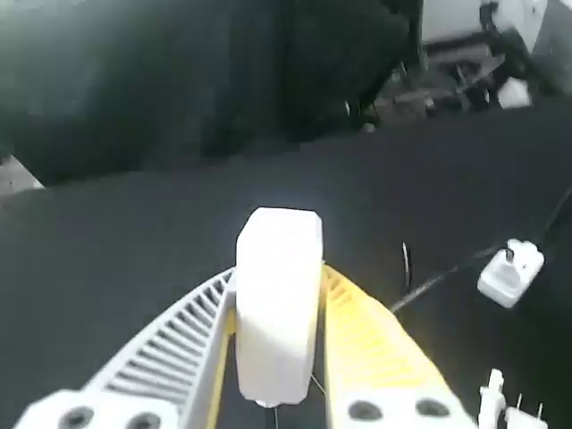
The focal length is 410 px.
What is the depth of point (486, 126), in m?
0.430
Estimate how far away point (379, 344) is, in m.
0.090
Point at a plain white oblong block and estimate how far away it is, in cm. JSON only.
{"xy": [279, 243], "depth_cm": 10.4}
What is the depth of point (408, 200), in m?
0.394
